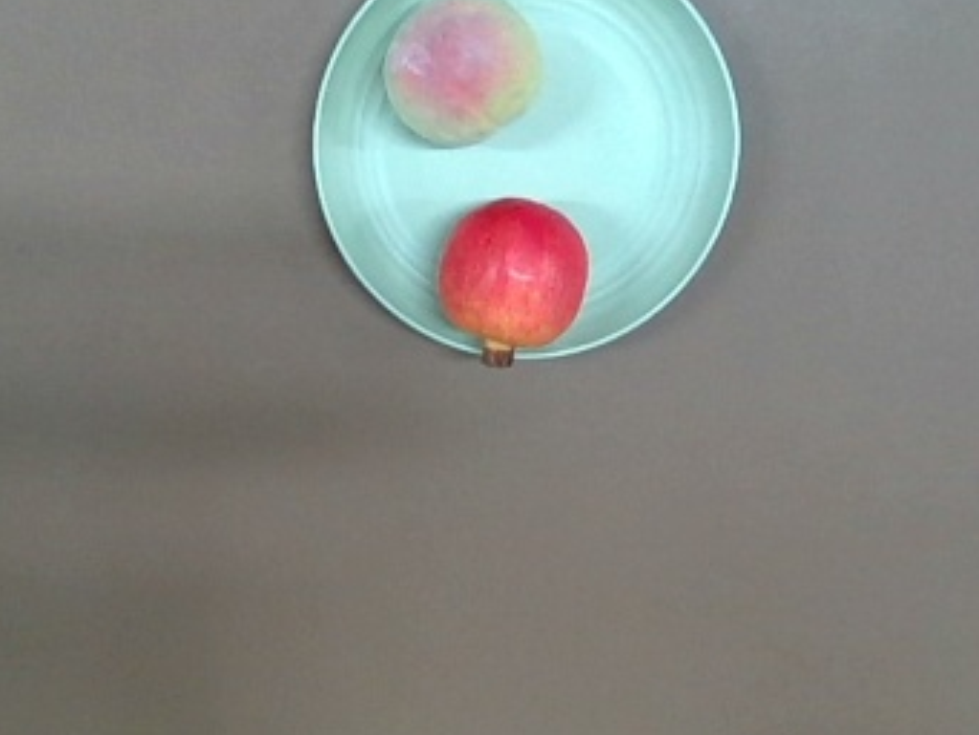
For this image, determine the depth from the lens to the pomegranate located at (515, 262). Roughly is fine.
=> 55 centimetres
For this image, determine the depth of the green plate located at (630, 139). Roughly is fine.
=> 60 centimetres
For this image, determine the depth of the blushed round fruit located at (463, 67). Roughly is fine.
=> 53 centimetres
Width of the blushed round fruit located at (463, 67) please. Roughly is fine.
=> 8 centimetres
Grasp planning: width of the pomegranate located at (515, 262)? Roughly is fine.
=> 8 centimetres
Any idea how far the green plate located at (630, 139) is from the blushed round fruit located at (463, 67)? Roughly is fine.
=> 11 centimetres
